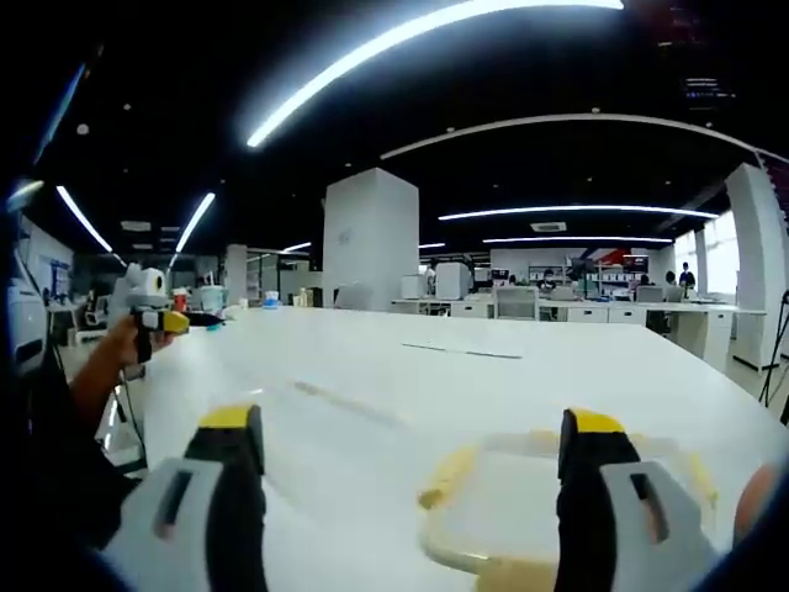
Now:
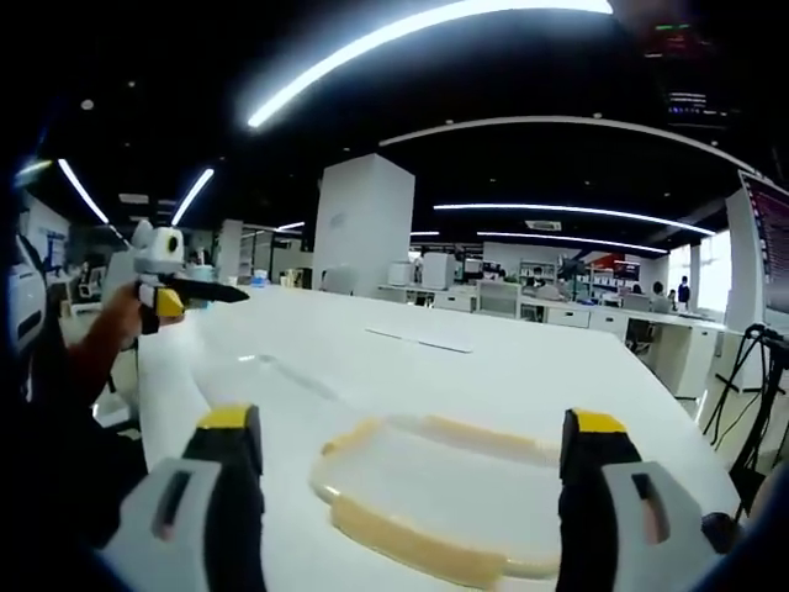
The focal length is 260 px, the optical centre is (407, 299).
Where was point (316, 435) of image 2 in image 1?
[397, 480]
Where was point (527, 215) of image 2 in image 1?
[531, 218]
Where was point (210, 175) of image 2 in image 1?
[211, 200]
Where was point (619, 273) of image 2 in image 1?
[629, 267]
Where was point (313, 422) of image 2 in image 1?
[386, 462]
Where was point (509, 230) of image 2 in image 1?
[515, 235]
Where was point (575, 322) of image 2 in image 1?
[593, 320]
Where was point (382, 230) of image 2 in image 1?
[391, 244]
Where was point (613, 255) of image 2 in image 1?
[619, 250]
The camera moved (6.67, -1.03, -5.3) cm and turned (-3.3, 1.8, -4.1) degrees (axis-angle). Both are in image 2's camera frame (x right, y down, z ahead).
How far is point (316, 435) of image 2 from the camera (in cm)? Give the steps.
Match in image 1: (397, 480)
Lens distortion: too large to triangulate
Depth by eye ≈ 21.4 cm
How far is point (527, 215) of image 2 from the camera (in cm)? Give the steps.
Match in image 1: (531, 218)
Lens distortion: too large to triangulate
Depth by eye ≈ 470.9 cm
